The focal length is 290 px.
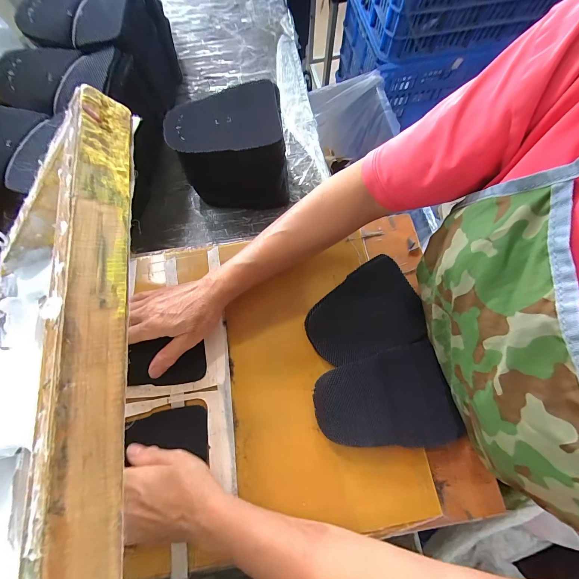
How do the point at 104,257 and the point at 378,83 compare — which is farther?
the point at 378,83

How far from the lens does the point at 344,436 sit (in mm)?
307

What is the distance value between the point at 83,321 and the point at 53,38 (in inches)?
17.92

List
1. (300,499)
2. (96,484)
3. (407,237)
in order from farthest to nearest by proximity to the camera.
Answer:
(407,237)
(300,499)
(96,484)

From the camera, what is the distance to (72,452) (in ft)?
0.41

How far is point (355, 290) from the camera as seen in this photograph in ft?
1.20

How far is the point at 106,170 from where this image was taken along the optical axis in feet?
0.58

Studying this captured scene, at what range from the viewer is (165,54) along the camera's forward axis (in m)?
0.48

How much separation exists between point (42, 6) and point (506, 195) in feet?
1.90

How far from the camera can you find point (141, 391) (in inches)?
13.30

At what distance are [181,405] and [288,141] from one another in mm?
440

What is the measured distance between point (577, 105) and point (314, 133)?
388mm

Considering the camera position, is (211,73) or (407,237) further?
(211,73)

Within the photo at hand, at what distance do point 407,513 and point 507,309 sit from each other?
0.24 metres

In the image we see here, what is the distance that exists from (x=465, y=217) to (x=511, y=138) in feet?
0.20

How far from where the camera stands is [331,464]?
31.1 cm

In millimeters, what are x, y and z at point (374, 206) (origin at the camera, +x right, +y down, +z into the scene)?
(94, -93, 319)

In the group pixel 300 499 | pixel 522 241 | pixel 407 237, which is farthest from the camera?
pixel 407 237

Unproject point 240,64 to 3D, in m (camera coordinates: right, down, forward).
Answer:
(-0.093, -0.430, 0.549)

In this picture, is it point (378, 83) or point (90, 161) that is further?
point (378, 83)

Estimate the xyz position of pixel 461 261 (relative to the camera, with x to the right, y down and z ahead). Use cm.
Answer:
(13.5, -2.2, 22.5)

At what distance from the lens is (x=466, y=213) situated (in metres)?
0.24

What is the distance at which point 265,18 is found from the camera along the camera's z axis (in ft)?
1.90
